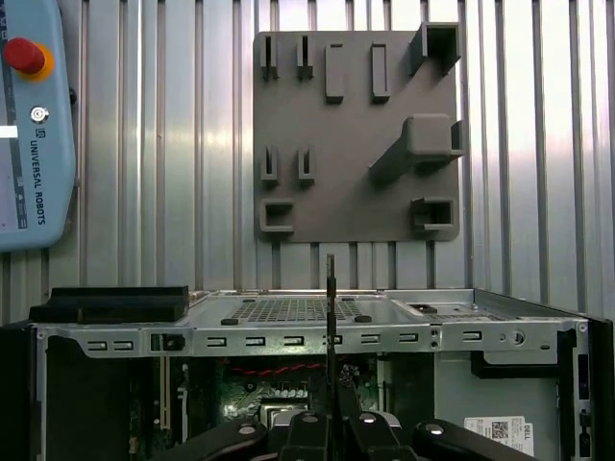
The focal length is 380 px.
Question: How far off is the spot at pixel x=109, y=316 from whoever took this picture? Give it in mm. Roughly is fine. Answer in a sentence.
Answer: The camera is separated from the spot at pixel x=109, y=316 by 237 mm.

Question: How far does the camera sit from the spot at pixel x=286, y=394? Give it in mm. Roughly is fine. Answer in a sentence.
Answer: From the viewpoint of this photo, the spot at pixel x=286, y=394 is 366 mm away.

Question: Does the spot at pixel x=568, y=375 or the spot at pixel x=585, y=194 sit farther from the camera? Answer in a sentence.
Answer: Of the spot at pixel x=568, y=375 and the spot at pixel x=585, y=194, the one with the larger depth is the spot at pixel x=585, y=194.

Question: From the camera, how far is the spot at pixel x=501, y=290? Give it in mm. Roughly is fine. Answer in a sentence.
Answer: The distance from the camera to the spot at pixel x=501, y=290 is 389 mm.

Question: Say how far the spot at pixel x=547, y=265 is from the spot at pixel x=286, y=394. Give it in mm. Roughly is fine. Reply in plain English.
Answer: Straight-line distance, the spot at pixel x=547, y=265 to the spot at pixel x=286, y=394: 295 mm.

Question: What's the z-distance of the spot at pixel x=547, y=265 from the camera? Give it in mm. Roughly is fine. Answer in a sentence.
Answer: The range from the camera to the spot at pixel x=547, y=265 is 390 mm.

